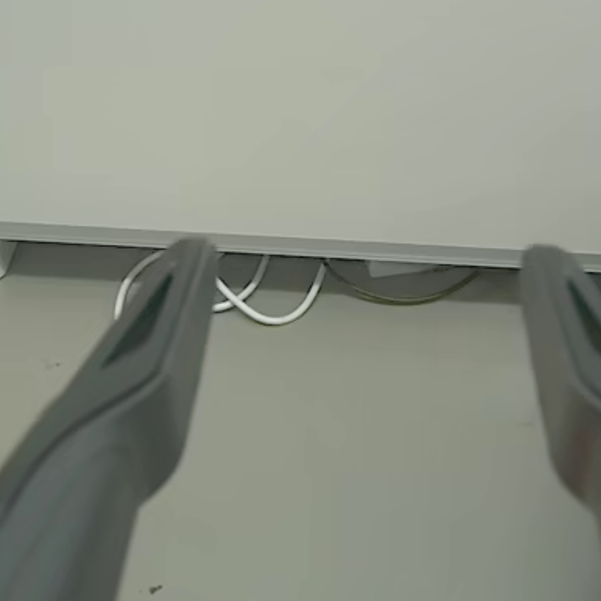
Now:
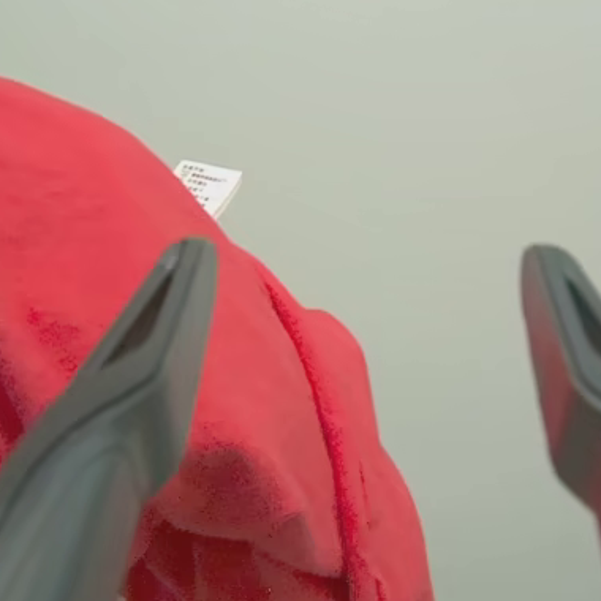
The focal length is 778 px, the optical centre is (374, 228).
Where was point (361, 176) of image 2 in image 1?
out of view
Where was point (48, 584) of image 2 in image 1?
on the gripper
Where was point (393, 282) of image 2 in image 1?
out of view
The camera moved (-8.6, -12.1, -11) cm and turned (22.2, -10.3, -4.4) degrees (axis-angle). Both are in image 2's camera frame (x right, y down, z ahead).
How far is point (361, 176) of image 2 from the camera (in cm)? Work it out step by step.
Same point in image 1: out of view, so can't triangulate
Estimated depth ≈ 71.4 cm
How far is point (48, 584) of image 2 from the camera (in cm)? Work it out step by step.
Same point in image 1: it moves with the camera, so can't triangulate
Estimated depth ≈ 6.4 cm
